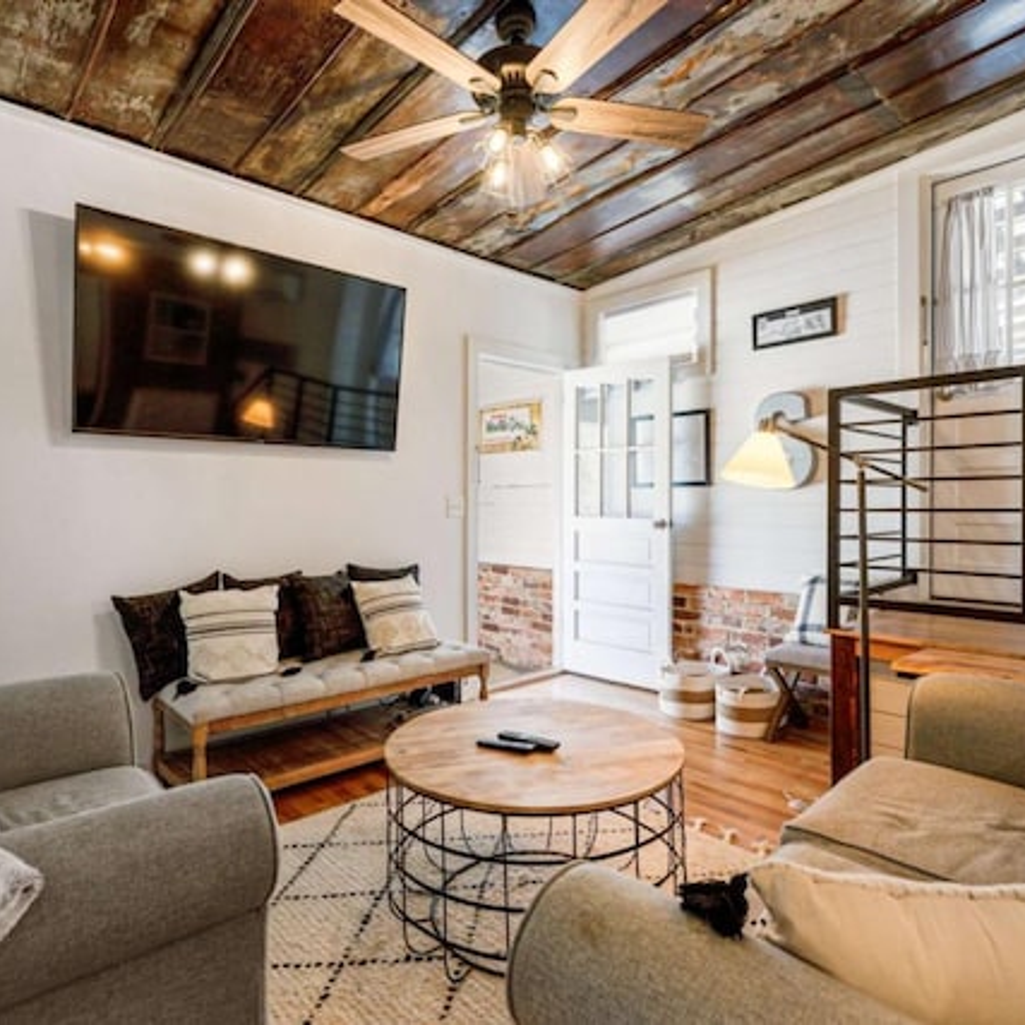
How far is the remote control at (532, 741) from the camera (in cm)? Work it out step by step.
Opposite edges: (498, 732), (559, 747)
Actual size across the view ≈ 17.8 cm
Apparent size = √((559 - 498)² + (747 - 732)²) = 63 px
Focal length ≈ 690 px
Depth = focal length × actual size / apparent size = 690 × 17.8 / 63 = 195.0 cm
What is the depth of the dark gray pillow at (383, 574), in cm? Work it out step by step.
Opposite edges: (345, 571), (421, 572)
Actual size across the view ≈ 38.6 cm
Apparent size = √((421 - 345)² + (572 - 571)²) = 76 px
Depth = focal length × actual size / apparent size = 690 × 38.6 / 76 = 350.4 cm
